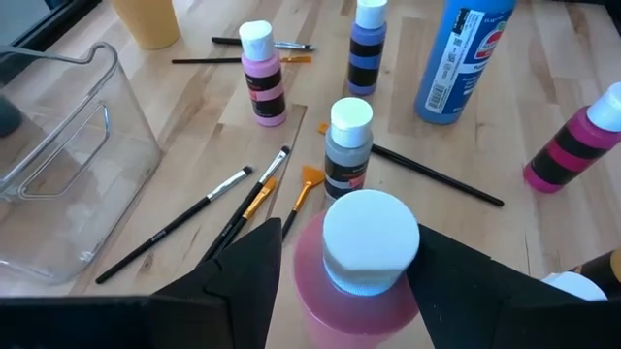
How far must the end effector move forward until its tips are level with the tall pink bottle @ <259, 56>?
about 179 mm
How far is the small dark bottle @ <365, 44> laterally from where the fingertips are?
38 mm to the right
To center the tall pink bottle @ <259, 56> on the gripper's axis, what sideways and vertical motion is required?
55 mm to the left, then 61 mm up
camera view, up or down, to get the fingers pointed at the small dark bottle @ <365, 44>
up
Depth of the small dark bottle @ <365, 44> from the viewer?
about 297 mm
